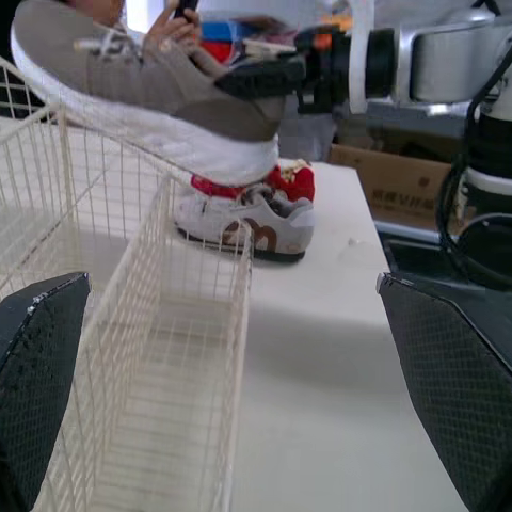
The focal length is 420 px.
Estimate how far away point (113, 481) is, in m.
0.257
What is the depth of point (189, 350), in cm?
35.2
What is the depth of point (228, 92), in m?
0.329
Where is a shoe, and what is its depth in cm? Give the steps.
Position in the image: (146, 96)
Endpoints: (12, 28), (276, 146)
Size in the image = √((276 − 12)² + (146 − 28)²) = 289 px
Physical size ≈ 24.1 cm
Distance = focal length × physical size / size in the image = 420 × 24.1 / 289 = 35.0 cm
